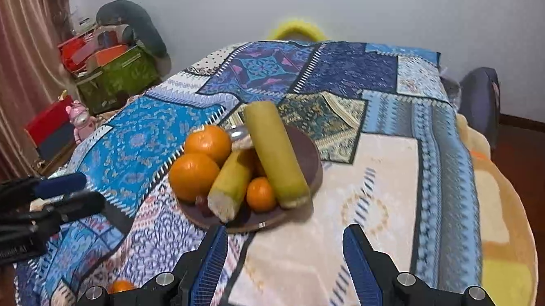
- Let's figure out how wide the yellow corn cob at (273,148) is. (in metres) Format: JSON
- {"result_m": 0.036}
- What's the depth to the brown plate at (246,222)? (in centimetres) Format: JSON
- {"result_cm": 27.1}
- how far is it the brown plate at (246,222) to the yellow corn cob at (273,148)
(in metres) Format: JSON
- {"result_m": 0.087}
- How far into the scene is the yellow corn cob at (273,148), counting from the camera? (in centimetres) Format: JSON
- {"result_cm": 25.4}
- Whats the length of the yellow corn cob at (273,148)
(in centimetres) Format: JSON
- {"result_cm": 11.5}
